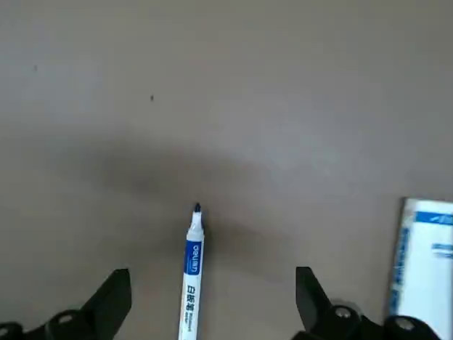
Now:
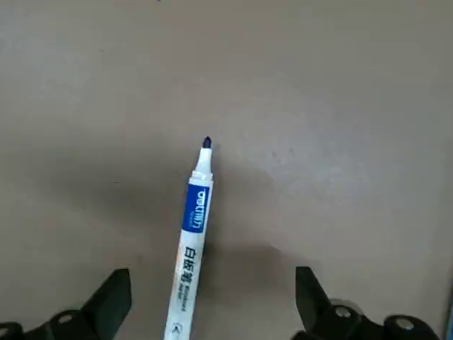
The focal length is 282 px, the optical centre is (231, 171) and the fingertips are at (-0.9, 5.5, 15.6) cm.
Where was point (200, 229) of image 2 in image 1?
[197, 272]
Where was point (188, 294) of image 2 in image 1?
[192, 319]
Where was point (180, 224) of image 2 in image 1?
[182, 267]
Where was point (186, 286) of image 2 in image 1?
[190, 313]
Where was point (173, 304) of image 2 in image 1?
[181, 326]
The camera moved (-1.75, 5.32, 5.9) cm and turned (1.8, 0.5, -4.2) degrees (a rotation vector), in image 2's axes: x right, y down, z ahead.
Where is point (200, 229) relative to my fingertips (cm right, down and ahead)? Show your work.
In image 1: (197, 272)
Lens distortion: small
Corrected for the turn = (197, 272) rotated by (-1.8, -0.5, 4.2) degrees = (186, 279)
Shift in y = 279 − 229 = 50 px
Pixels from centre = 279 − 171 = 108 px
Depth = (focal length × move down − pixels from centre × move ahead) ÷ shift = (282 × 5.32 − 108 × 5.9) ÷ 50 = (1500.24 − 637.2) ÷ 50 = 863.04 ÷ 50 = 17.3 cm
Right of the camera = (x − centre x) × depth ÷ focal length = (200 − 231) × 17.3 ÷ 282 = -1.9 cm
Down from the camera = (y − centre y) × depth ÷ focal length = (229 − 171) × 17.3 ÷ 282 = 3.6 cm
From the fingertips = (right, down, depth) − fingertips = (-1.9, 3.6, 17.3) − (-0.9, 5.5, 15.6) = (-1.0, -1.9, 1.7) cm
Would the fingertips close on that exact spot? no
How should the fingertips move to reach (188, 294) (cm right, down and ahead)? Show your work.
In image 1: (192, 319)
Lens distortion: small
Corrected for the turn = (192, 319) rotated by (-1.8, -0.5, 4.2) degrees = (178, 327)
Shift in y = 327 − 294 = 33 px
Pixels from centre = 327 − 171 = 156 px
Depth = (focal length × move down − pixels from centre × move ahead) ÷ shift = (282 × 5.32 − 156 × 5.9) ÷ 33 = (1500.24 − 920.4) ÷ 33 = 579.84 ÷ 33 = 17.6 cm
Right of the camera = (x − centre x) × depth ÷ focal length = (188 − 231) × 17.6 ÷ 282 = -2.7 cm
Down from the camera = (y − centre y) × depth ÷ focal length = (294 − 171) × 17.6 ÷ 282 = 7.7 cm
From the fingertips = (right, down, depth) − fingertips = (-2.7, 7.7, 17.6) − (-0.9, 5.5, 15.6) = (-1.8, 2.2, 2.0) cm
Would the fingertips close on that exact spot? no
